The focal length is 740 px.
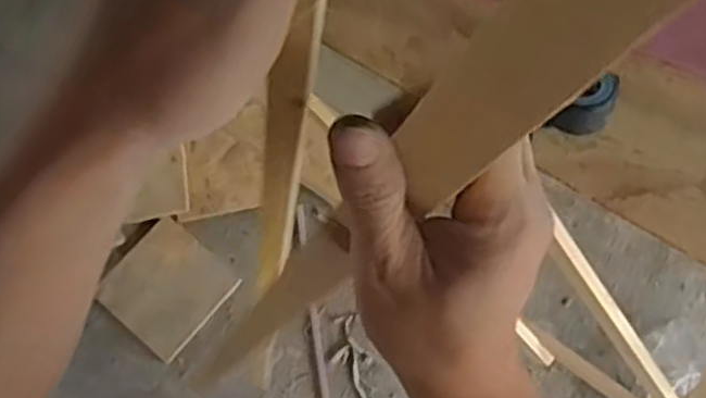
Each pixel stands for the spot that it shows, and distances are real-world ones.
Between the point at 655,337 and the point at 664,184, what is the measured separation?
2.790 ft

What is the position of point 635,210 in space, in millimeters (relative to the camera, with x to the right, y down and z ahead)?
(247, 10, 646)

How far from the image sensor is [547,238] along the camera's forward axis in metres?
0.274

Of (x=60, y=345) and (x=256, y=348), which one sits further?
(x=256, y=348)

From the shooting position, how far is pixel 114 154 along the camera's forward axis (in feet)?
0.696

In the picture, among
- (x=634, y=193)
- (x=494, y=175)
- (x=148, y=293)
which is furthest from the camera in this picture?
(x=148, y=293)

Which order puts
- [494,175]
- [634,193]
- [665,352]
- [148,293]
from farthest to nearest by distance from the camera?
[148,293], [665,352], [634,193], [494,175]

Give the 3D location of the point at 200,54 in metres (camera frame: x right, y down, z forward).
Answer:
(-0.039, -0.037, 0.189)

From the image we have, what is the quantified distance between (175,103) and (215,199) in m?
1.349

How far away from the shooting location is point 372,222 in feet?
0.833

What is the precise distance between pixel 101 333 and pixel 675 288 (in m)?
1.134

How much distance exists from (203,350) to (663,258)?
3.018 ft

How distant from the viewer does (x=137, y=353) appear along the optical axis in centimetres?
148.5

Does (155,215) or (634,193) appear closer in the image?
(634,193)

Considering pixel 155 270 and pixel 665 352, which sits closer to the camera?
pixel 665 352

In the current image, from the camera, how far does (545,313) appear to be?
1.430 meters

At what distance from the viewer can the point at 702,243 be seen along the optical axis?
2.068 feet

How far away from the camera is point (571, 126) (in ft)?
2.073

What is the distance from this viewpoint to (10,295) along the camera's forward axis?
24.4 centimetres

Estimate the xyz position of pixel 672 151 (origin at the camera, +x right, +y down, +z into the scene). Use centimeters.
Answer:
(28.6, -4.2, 66.3)

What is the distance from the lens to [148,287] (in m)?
1.513

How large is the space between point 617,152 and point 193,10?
0.555 metres
